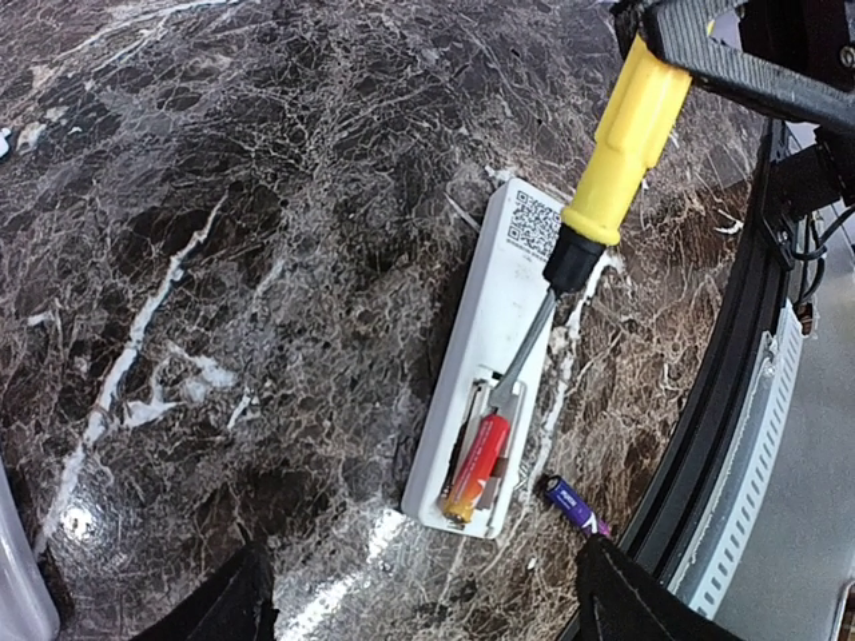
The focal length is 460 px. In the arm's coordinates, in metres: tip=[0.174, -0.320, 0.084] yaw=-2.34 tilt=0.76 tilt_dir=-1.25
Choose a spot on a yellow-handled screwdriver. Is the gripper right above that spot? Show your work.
Yellow-handled screwdriver: pixel (648, 96)
Going straight down, the gripper lands at: (347, 515)
Offset right in the picture ≈ 0.046 m
Offset up in the picture ≈ 0.109 m
Picture right, in the arm's axes = (cos(yaw), sin(yaw)) = (cos(-2.34), sin(-2.34)) = (-0.696, -0.718)
Picture up, in the arm's axes = (-sin(yaw), cos(yaw)) = (0.718, -0.696)
Move = offset right × picture right + offset up × picture up = 0.046 × (-0.696, -0.718) + 0.109 × (0.718, -0.696) = (0.046, -0.109) m
Target = tip + move = (0.174, -0.320) + (0.046, -0.109) = (0.220, -0.429) m
Distance to move = √(0.046² + (-0.109)²) = 0.118 m
Lined up (within 0.02 m)? 0.118 ≥ 0.02, so no
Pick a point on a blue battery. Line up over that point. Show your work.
Blue battery: pixel (563, 494)
Going straight down, the gripper lands at: (347, 515)
Offset right in the picture ≈ 0.091 m
Offset up in the picture ≈ 0.001 m
Picture right, in the arm's axes = (cos(yaw), sin(yaw)) = (cos(-2.34), sin(-2.34)) = (-0.696, -0.718)
Picture up, in the arm's axes = (-sin(yaw), cos(yaw)) = (0.718, -0.696)
Move = offset right × picture right + offset up × picture up = 0.091 × (-0.696, -0.718) + 0.001 × (0.718, -0.696) = (-0.063, -0.066) m
Target = tip + move = (0.174, -0.320) + (-0.063, -0.066) = (0.111, -0.386) m
Distance to move = √((-0.063)² + (-0.066)²) = 0.091 m
Already lined up (within 0.02 m)? 0.091 ≥ 0.02, so no
